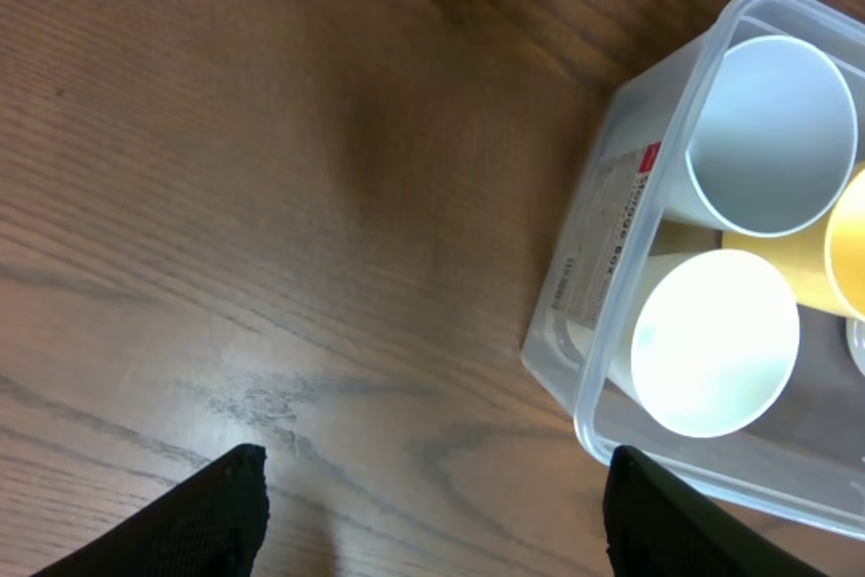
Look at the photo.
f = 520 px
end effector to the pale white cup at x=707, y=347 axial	111 mm.
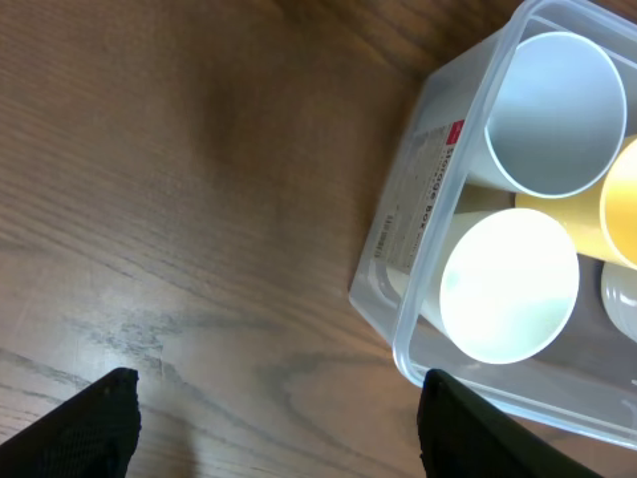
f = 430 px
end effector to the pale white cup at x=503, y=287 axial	111 mm.
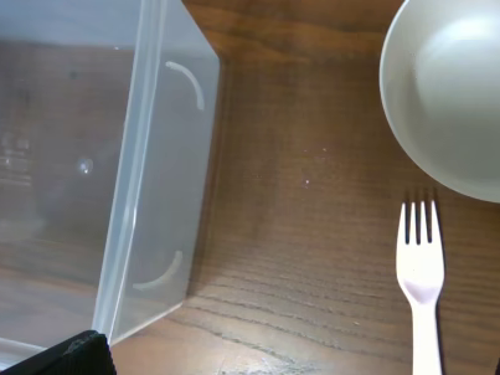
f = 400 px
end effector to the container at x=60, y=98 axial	205 mm.
